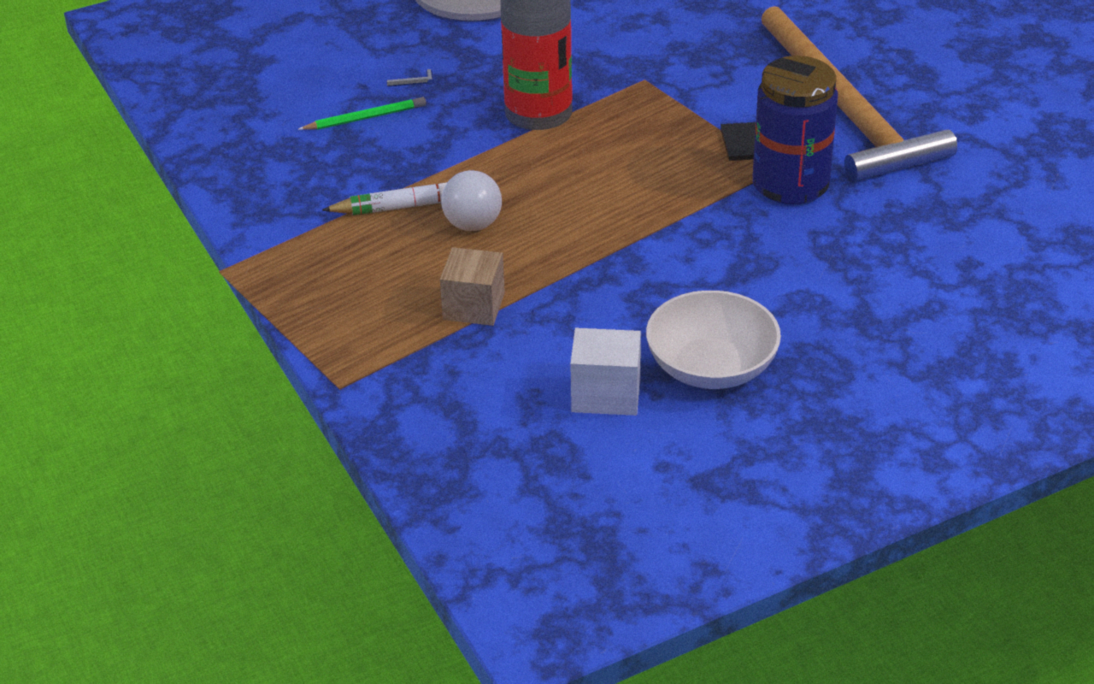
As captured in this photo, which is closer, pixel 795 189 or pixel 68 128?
pixel 795 189

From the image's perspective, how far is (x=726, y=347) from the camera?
1.646 metres

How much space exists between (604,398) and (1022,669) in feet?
2.795

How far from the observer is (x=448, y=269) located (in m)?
1.666

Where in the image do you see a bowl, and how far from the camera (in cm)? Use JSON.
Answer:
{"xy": [713, 339], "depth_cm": 165.5}

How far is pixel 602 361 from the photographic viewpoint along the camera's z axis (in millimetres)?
1559

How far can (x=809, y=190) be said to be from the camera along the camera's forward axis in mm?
1789

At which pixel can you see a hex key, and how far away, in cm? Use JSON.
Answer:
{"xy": [412, 80], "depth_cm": 197.6}

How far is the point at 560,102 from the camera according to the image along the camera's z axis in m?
1.896

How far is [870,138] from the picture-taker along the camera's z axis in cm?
186.7

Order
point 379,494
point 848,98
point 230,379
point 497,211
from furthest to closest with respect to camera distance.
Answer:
point 230,379, point 848,98, point 497,211, point 379,494

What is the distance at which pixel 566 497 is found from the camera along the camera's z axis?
151.7cm

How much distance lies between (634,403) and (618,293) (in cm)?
16.3

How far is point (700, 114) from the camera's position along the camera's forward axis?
1.926 metres

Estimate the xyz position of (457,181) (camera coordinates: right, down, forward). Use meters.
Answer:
(-0.083, -0.149, 1.752)

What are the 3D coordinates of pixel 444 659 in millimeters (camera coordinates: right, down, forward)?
(-121, 372, 2211)

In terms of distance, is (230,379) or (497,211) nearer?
(497,211)

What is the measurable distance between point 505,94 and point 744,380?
48.0 centimetres

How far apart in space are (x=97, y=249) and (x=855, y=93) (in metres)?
1.351
